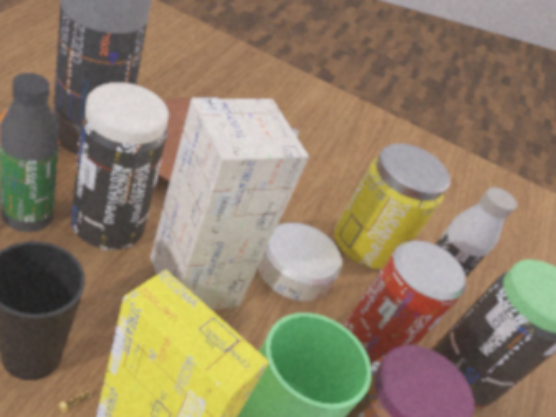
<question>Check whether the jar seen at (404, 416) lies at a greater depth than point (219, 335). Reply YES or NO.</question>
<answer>YES.</answer>
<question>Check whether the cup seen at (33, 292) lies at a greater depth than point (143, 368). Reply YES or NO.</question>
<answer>YES.</answer>
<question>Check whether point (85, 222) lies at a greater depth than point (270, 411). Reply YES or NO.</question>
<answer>YES.</answer>
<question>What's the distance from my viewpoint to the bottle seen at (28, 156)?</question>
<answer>20 in.</answer>
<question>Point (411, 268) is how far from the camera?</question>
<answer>21 in.</answer>
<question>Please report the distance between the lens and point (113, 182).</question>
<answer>21 in.</answer>
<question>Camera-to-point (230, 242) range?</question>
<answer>20 in.</answer>
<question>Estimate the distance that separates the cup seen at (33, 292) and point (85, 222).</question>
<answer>4 in.</answer>
